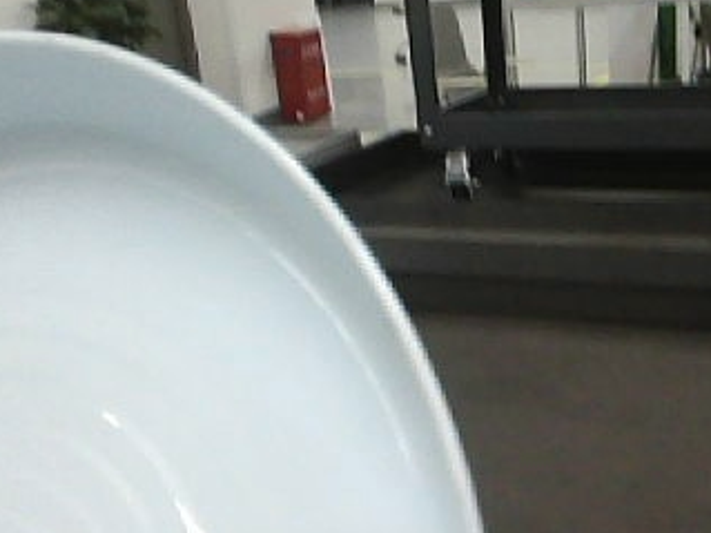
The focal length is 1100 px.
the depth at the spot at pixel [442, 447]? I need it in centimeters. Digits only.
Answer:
14.0
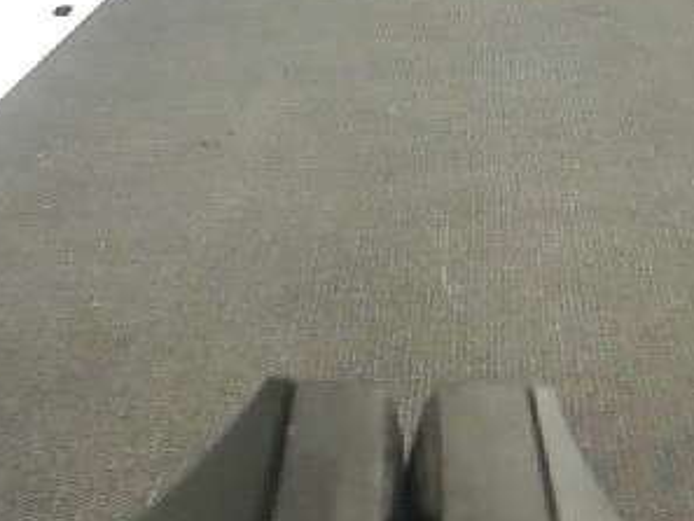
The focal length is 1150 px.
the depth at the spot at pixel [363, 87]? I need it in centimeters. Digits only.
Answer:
60.2
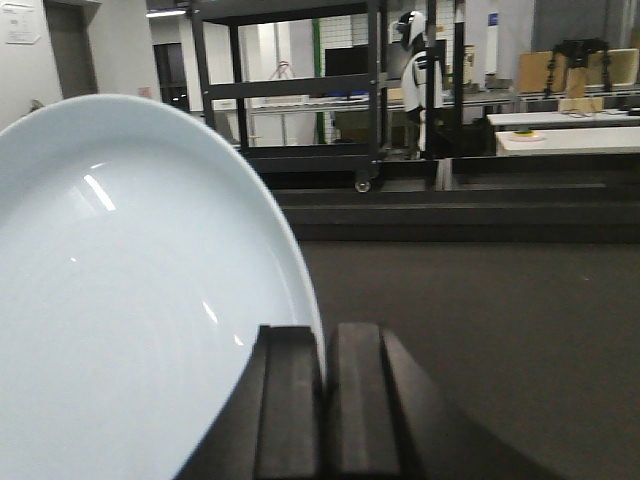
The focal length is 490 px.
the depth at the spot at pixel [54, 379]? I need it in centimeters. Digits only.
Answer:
17.8
